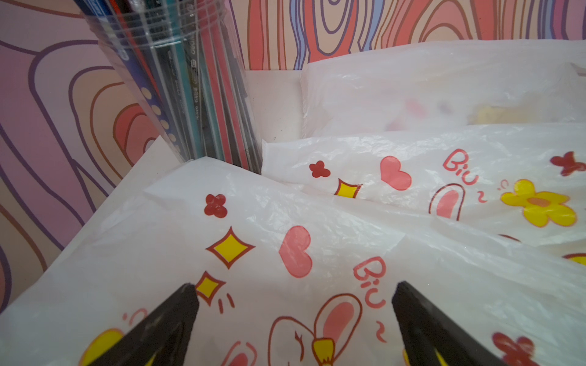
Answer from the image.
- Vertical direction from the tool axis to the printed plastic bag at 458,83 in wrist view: up
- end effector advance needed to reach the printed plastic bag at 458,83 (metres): 0.223
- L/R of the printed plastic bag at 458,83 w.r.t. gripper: right
